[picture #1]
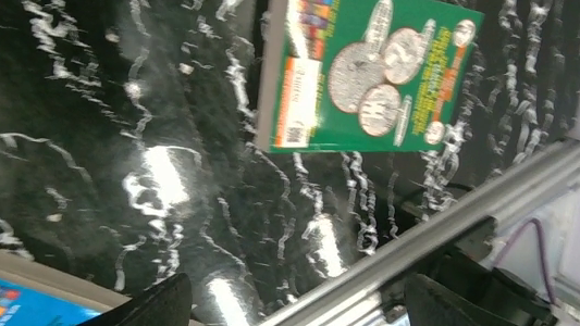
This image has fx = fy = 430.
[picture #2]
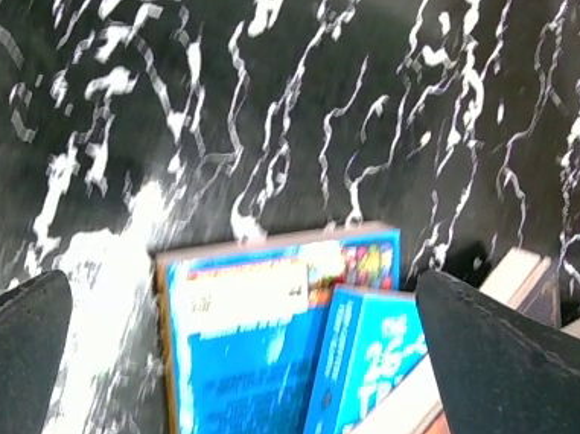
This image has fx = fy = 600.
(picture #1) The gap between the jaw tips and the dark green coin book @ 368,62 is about 24.6cm.
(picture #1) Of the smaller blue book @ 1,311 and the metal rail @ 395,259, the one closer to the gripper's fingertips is the smaller blue book.
